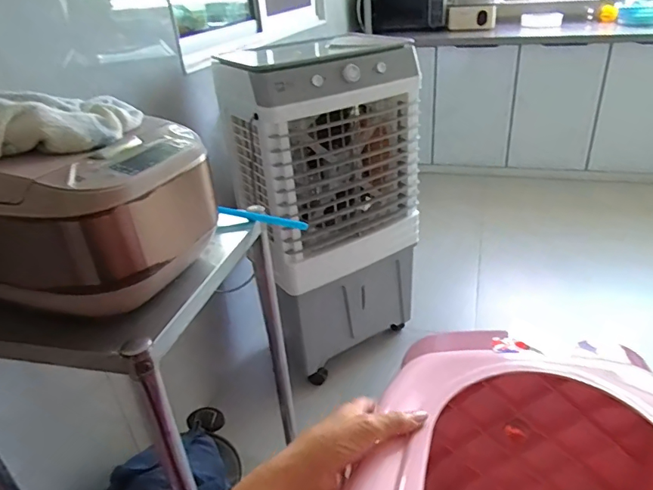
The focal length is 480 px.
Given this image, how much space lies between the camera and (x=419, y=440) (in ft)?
1.350

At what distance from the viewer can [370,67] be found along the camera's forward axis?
126.4 cm

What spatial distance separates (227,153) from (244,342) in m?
0.789

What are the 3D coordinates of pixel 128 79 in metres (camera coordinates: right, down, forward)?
(-0.497, -0.419, 1.220)

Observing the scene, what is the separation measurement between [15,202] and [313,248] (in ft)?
3.017

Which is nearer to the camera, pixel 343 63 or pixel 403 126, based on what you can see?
pixel 343 63

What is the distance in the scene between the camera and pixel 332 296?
1504 millimetres

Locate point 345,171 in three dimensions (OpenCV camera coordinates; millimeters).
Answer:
(54, -211, 1361)

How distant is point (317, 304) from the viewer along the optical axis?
4.893 feet

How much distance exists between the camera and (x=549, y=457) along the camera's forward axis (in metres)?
0.642

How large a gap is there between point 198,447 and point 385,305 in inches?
30.17

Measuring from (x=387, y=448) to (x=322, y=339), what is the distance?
45.58 inches

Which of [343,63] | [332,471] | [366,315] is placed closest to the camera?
[332,471]

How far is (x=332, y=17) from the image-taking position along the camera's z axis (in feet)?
8.710

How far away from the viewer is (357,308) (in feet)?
5.204

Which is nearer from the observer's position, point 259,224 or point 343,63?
point 259,224

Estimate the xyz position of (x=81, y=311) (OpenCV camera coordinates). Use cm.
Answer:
(-30.8, 8.3, 61.9)

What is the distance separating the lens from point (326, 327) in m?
1.548

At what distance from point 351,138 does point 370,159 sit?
108mm

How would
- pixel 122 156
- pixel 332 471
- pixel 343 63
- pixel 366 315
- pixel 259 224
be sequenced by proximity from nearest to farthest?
pixel 332 471 → pixel 122 156 → pixel 259 224 → pixel 343 63 → pixel 366 315

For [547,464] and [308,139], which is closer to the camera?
[547,464]

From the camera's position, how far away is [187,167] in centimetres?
63.2

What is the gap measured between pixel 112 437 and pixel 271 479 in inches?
43.21
